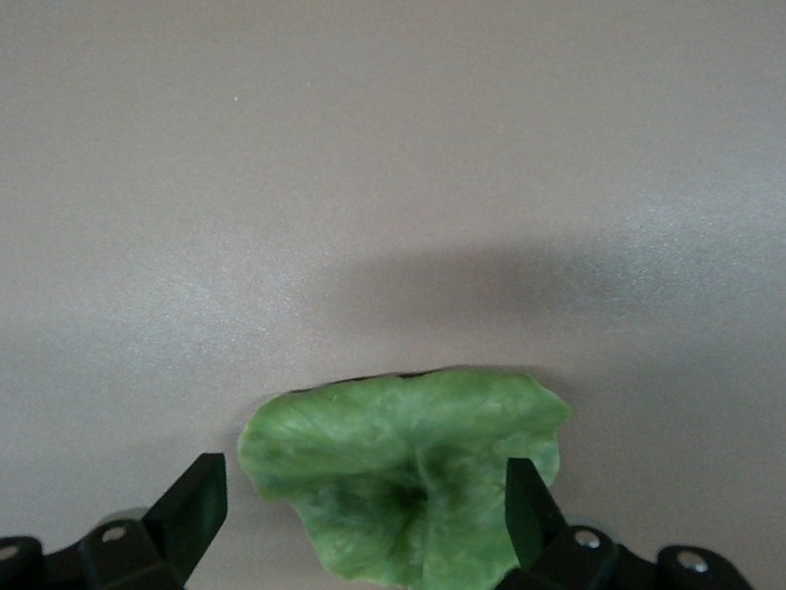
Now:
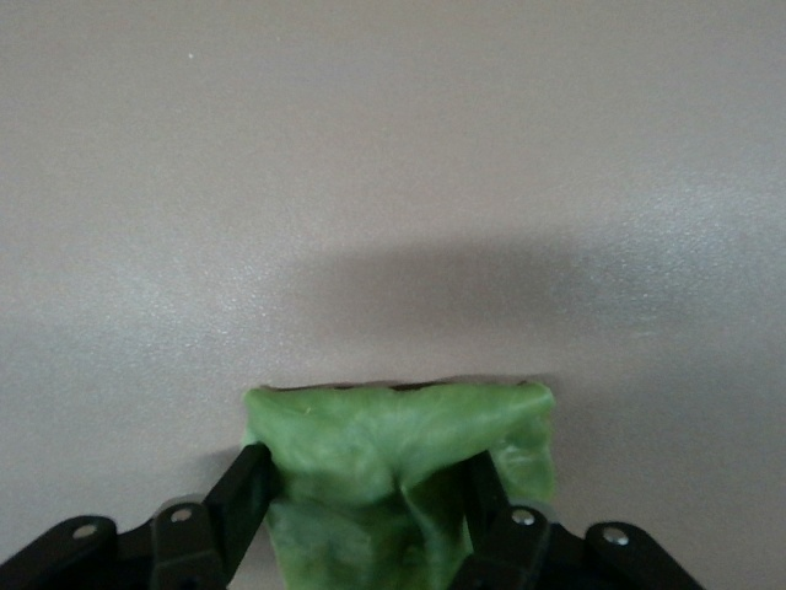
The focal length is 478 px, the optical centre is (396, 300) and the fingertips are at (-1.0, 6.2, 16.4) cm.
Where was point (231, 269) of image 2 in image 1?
[269, 277]
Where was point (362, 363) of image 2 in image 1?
[379, 354]
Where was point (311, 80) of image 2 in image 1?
[336, 119]
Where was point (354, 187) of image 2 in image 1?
[372, 208]
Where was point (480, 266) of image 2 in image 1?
[478, 274]
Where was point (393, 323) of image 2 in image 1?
[404, 322]
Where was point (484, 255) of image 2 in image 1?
[481, 264]
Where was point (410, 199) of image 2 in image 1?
[419, 218]
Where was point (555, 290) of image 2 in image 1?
[540, 294]
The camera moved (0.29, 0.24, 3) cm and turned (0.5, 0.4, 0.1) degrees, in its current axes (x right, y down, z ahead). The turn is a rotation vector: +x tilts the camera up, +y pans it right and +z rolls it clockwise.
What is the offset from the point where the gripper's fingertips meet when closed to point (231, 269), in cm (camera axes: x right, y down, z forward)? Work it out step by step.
In image 1: (269, 277)
Lens distortion: small
Corrected for the turn = (269, 277) rotated by (-0.5, -0.4, -0.1) degrees = (265, 281)
Shift in x = 265 − 231 = 34 px
Pixels from centre = 265 − 396 = -131 px
Depth = (focal length × move right − pixels from centre × move ahead) / shift = (478 × 0.29 − (-131) × 3) / 34 = (138.62 − (-393)) / 34 = 531.62 / 34 = 15.6 cm
Right of the camera = (x − centre x) × depth / focal length = (231 − 396) × 15.6 / 478 = -5.4 cm
Down from the camera = (y − centre y) × depth / focal length = (269 − 300) × 15.6 / 478 = -1.0 cm
Offset = (right, down, depth) − fingertips = (-5.4, -1.0, 15.6) − (-1.0, 6.2, 16.4) = (-4.4, -7.2, -0.8) cm
Between the fingers? no
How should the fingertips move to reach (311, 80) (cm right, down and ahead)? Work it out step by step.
In image 1: (336, 119)
Lens distortion: small
Corrected for the turn = (336, 119) rotated by (-0.5, -0.4, -0.1) degrees = (332, 124)
Shift in y = 124 − 80 = 44 px
Pixels from centre = 124 − 300 = -176 px
Depth = (focal length × move down − pixels from centre × move ahead) / shift = (478 × 0.24 − (-176) × 3) / 44 = (114.72 − (-528)) / 44 = 642.72 / 44 = 14.6 cm
Right of the camera = (x − centre x) × depth / focal length = (311 − 396) × 14.6 / 478 = -2.6 cm
Down from the camera = (y − centre y) × depth / focal length = (80 − 300) × 14.6 / 478 = -6.7 cm
Offset = (right, down, depth) − fingertips = (-2.6, -6.7, 14.6) − (-1.0, 6.2, 16.4) = (-1.6, -12.9, -1.8) cm
Between the fingers? no
